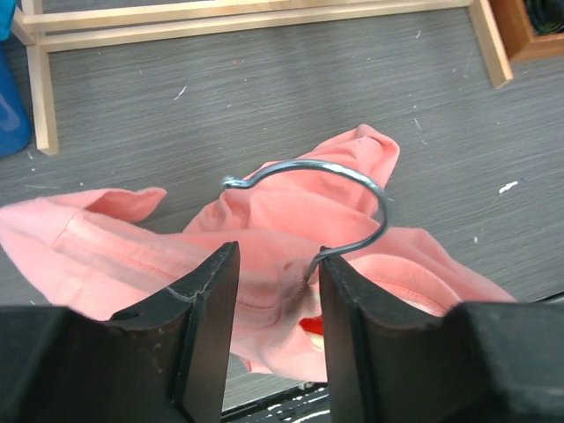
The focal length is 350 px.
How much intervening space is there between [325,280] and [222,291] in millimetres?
36

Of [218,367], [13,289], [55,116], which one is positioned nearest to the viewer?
[218,367]

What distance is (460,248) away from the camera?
1.447 feet

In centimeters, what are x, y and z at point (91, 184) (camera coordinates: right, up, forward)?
(-22.0, 3.3, 39.6)

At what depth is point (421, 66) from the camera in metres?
0.481

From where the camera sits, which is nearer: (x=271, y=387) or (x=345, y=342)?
(x=345, y=342)

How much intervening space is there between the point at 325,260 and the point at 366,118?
0.373 meters

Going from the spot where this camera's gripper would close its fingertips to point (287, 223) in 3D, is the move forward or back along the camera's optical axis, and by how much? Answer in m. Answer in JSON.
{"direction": "forward", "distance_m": 0.213}

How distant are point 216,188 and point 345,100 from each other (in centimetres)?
20.5

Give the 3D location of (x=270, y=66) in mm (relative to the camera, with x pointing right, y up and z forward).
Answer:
(-15, 192, 451)

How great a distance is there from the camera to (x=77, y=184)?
0.394m

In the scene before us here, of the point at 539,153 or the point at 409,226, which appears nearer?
the point at 409,226

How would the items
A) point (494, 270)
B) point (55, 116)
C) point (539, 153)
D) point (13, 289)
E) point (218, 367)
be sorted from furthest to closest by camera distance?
point (539, 153) > point (494, 270) > point (55, 116) > point (13, 289) > point (218, 367)

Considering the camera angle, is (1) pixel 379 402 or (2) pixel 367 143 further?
(2) pixel 367 143

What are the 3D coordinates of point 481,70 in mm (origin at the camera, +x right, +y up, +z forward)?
(288, 205, 492)

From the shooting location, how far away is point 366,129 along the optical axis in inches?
17.20

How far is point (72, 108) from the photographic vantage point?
40.8cm

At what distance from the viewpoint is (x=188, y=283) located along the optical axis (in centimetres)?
9.7

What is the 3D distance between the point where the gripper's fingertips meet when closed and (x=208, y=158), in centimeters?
29.5

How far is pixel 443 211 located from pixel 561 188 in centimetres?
18.5

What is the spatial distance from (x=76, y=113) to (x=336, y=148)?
1.019 ft

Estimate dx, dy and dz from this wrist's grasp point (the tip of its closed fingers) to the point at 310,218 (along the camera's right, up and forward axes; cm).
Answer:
(3.3, 1.1, 21.6)

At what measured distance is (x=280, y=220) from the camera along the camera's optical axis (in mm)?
361

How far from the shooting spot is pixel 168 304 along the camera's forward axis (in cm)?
8.2

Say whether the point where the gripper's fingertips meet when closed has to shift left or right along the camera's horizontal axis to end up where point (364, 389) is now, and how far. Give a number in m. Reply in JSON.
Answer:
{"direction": "right", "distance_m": 0.018}

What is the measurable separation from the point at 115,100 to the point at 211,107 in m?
0.115

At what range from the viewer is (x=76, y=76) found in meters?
0.415
